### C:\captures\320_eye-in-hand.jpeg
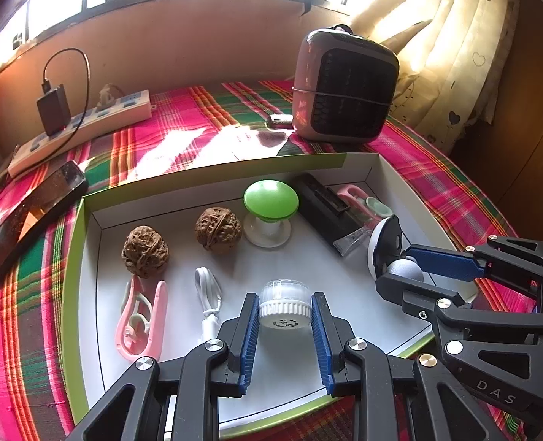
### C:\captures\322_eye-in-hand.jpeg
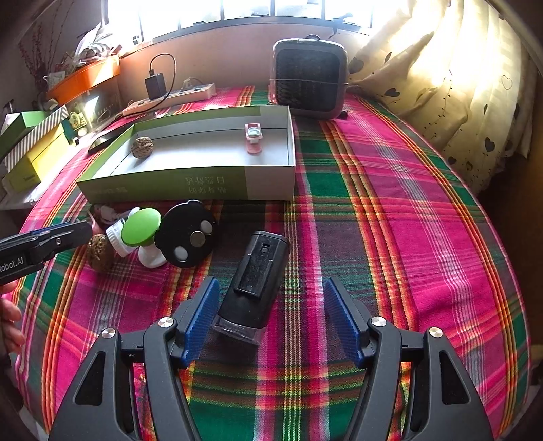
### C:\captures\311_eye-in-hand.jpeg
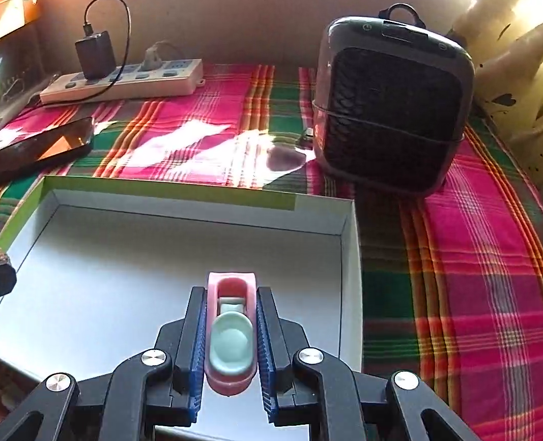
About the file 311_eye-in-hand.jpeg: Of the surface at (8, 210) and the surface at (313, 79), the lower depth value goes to the surface at (8, 210).
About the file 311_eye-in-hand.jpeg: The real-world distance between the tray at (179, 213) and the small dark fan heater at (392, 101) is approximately 16.9 centimetres.
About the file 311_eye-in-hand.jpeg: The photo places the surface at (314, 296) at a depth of 18.6 centimetres.
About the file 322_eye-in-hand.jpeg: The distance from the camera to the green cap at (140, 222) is 12.4 centimetres.
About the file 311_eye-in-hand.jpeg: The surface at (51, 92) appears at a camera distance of 35.6 centimetres.
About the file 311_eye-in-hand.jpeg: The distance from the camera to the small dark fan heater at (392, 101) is 19.2 centimetres.
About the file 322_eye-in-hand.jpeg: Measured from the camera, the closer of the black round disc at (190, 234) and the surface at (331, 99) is the black round disc at (190, 234).
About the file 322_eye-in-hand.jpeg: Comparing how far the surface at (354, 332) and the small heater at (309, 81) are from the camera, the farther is the small heater at (309, 81).
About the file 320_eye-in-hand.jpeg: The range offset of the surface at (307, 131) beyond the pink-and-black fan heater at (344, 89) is 3.6 centimetres.
